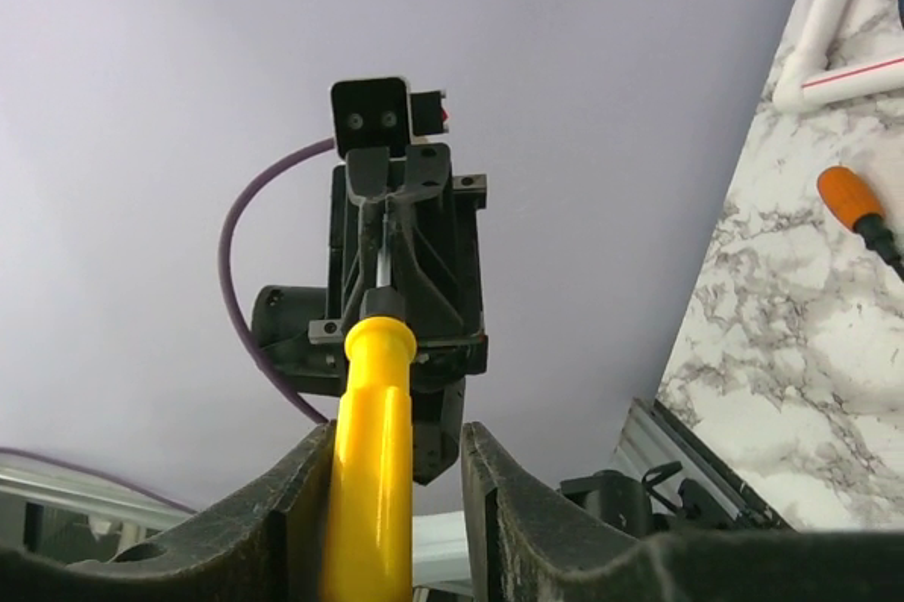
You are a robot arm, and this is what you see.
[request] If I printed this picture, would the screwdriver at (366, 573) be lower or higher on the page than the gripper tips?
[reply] Lower.
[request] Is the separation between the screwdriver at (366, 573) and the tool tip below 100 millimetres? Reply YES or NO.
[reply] YES.
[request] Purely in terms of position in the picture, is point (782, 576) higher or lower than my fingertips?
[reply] Lower.
